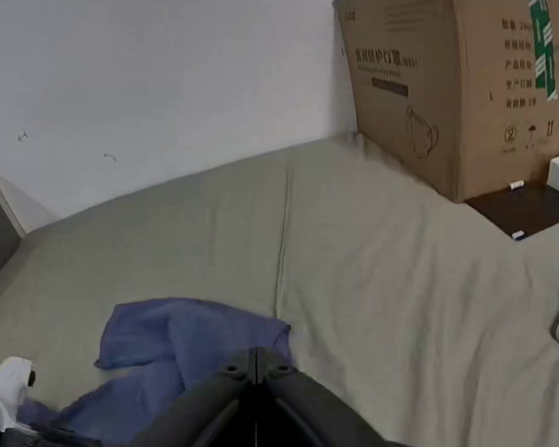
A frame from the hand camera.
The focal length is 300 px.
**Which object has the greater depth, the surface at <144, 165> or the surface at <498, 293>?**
The surface at <144, 165>.

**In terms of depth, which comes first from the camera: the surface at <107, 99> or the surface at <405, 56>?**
The surface at <405, 56>.

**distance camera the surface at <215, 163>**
About 107.1 cm.

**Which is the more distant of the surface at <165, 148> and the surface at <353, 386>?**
The surface at <165, 148>.

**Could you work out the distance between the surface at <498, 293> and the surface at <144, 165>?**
About 109.9 cm.

